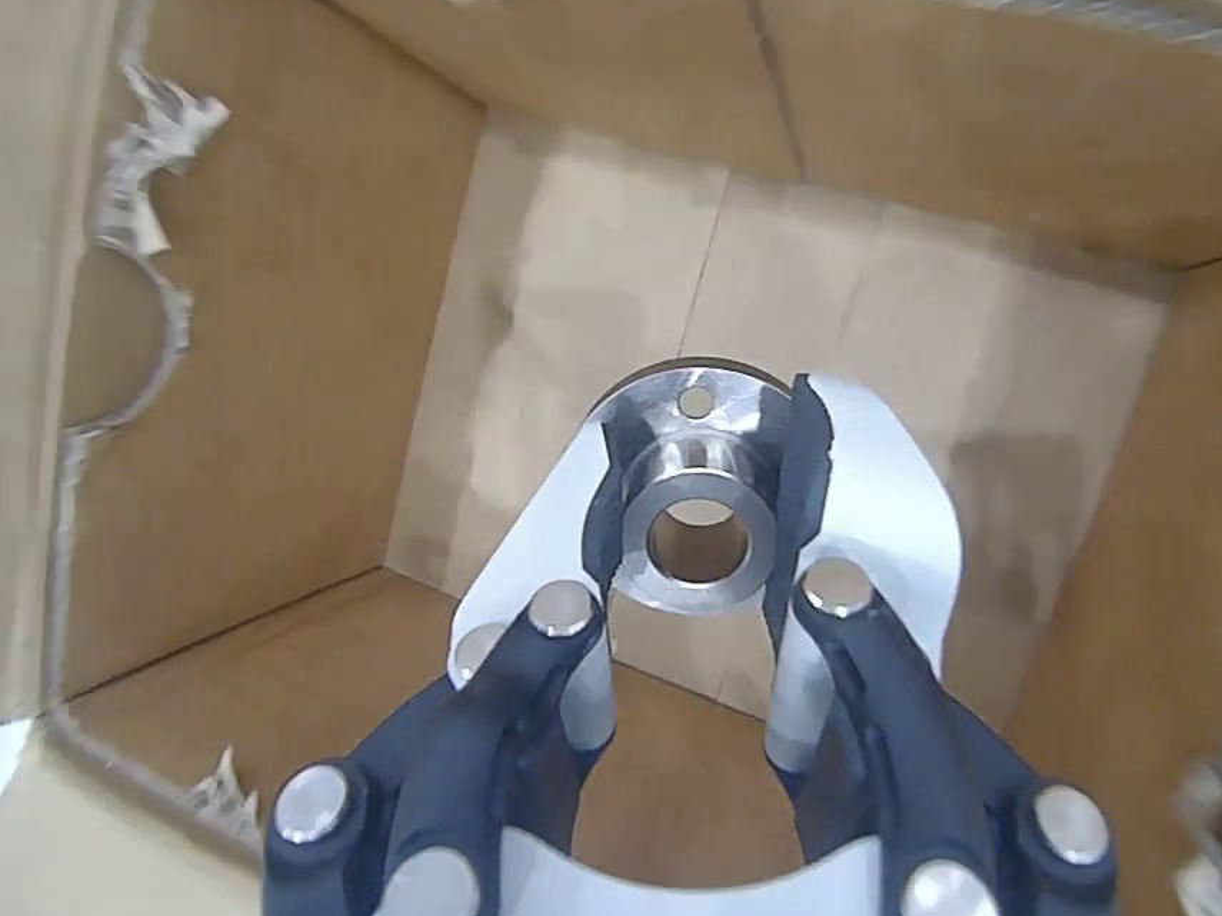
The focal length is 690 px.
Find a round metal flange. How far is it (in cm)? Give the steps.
Pixel: (696, 435)
Endpoints: (670, 611), (694, 359)
Span in pixels = √((694 − 670)² + (611 − 359)²) = 253 px
Actual span ≈ 4.8 cm
Distance = focal length × actual span / span in pixels = 690 × 4.8 / 253 = 13.1 cm
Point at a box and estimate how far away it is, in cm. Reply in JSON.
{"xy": [195, 226], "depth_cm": 18.8}
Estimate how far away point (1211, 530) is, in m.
0.172
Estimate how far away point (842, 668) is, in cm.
7.9
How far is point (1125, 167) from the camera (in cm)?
16.0
